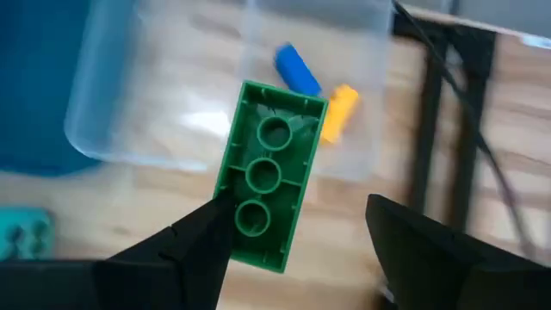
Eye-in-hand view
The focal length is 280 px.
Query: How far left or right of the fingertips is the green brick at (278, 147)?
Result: Left: 0.010 m.
